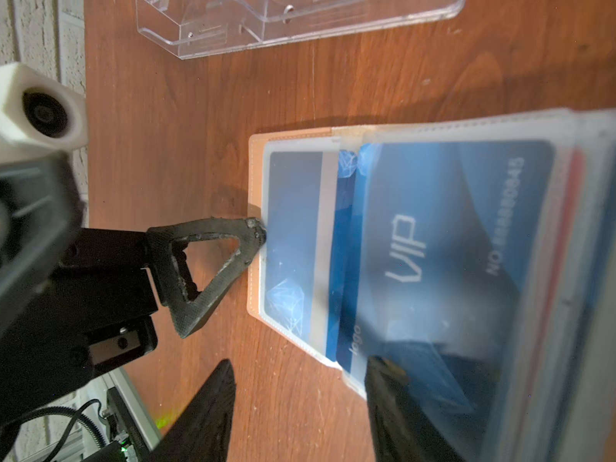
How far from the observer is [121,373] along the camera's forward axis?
13.99 inches

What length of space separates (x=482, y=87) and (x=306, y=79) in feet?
0.25

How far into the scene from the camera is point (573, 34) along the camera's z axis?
2.80 inches

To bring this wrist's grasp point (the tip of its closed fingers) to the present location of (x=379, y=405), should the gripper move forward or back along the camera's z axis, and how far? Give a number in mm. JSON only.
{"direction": "back", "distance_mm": 18}

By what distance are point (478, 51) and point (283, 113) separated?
0.284 ft

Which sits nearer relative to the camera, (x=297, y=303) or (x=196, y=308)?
(x=297, y=303)

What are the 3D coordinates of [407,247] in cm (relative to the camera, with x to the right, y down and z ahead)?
(2.9, 0.5, 7.8)

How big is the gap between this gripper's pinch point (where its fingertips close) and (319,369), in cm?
4.6

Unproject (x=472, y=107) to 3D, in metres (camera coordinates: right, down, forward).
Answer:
(0.054, -0.038, 0.086)

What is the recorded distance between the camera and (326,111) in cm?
12.1

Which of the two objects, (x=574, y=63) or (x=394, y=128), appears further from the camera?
(x=394, y=128)

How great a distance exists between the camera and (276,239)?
137 mm

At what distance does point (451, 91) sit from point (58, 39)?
577 mm

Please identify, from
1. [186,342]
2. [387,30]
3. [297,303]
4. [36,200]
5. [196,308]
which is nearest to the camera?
[36,200]

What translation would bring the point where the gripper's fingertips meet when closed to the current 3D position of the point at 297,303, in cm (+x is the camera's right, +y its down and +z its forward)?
(-0.4, -1.6, 3.4)

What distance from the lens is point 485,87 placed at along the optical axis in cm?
8.4

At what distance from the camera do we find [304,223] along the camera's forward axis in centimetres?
12.2

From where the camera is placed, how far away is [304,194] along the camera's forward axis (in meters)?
0.12

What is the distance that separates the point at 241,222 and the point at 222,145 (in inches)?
2.33

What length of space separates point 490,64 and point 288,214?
9.2cm

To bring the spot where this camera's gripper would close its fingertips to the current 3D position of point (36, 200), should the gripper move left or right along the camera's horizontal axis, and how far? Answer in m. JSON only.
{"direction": "left", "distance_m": 0.072}

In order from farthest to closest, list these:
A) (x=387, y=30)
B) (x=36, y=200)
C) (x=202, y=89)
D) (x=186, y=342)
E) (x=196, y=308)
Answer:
(x=186, y=342), (x=202, y=89), (x=196, y=308), (x=387, y=30), (x=36, y=200)

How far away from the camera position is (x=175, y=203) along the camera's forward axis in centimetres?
22.0

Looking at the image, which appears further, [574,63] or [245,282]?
[245,282]

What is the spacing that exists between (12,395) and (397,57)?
0.20 meters

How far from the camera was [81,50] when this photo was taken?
1.331 feet

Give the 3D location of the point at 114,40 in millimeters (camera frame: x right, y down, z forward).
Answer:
(-213, -196, 278)
